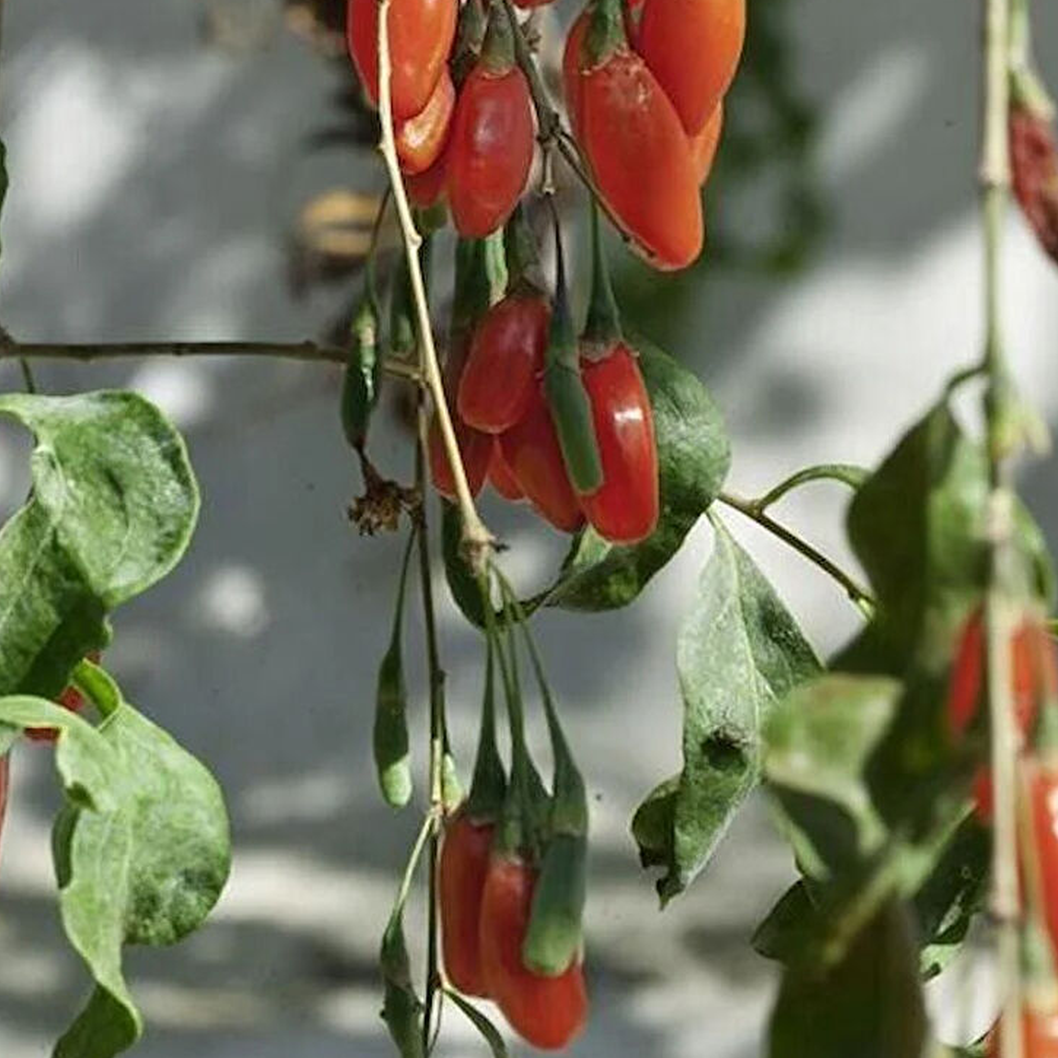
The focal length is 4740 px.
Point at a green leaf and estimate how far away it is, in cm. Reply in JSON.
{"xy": [721, 711], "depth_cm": 39.9}
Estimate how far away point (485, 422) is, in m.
0.388
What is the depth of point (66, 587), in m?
0.372
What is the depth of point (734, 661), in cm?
40.2
